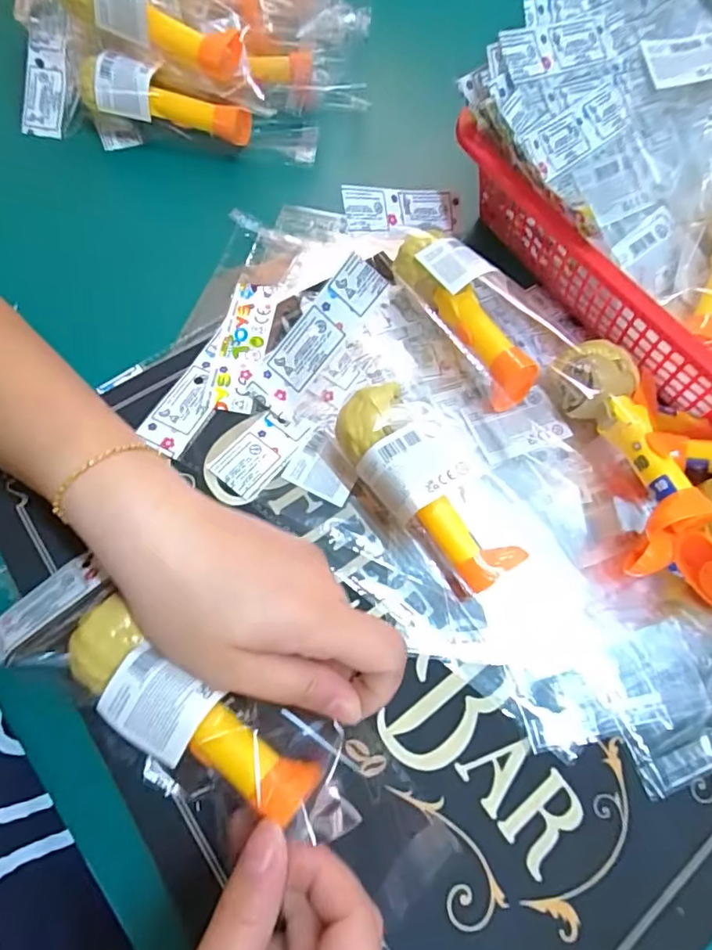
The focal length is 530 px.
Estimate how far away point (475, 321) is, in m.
0.307
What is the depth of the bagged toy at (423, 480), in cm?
28.1
